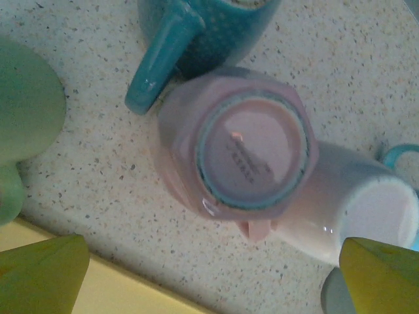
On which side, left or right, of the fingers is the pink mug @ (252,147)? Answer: right
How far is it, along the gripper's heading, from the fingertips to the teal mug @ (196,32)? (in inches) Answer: 2.3 in
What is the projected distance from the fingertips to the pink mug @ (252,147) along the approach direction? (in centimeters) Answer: 2.1 cm
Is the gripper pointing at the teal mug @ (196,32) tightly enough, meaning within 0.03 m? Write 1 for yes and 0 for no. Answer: 0
